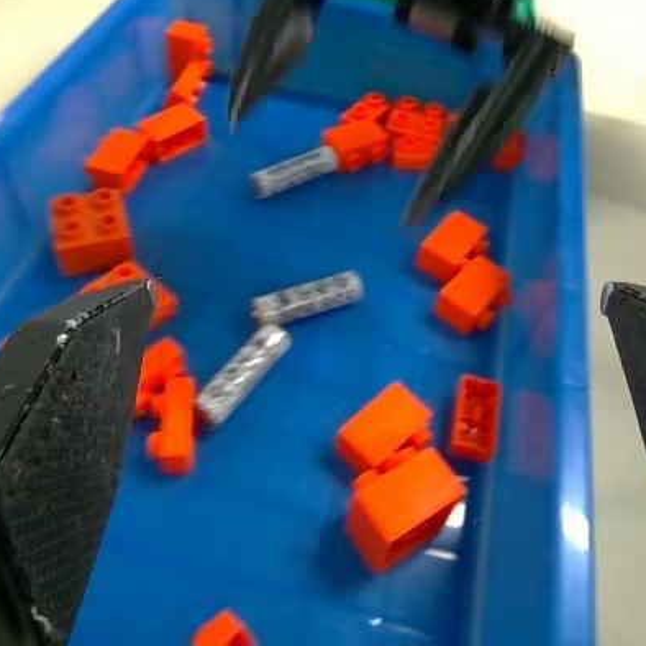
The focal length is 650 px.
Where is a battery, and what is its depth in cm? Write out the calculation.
Position in the image: (241, 374)
Opposite edges: (203, 417), (281, 328)
Size in pixels = √((281 − 203)² + (417 − 328)²) = 118 px
True size ≈ 4.6 cm
Distance = focal length × true size / size in pixels = 650 × 4.6 / 118 = 25.3 cm
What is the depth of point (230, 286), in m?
0.28
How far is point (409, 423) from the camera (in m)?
0.23
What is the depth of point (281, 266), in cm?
29.5
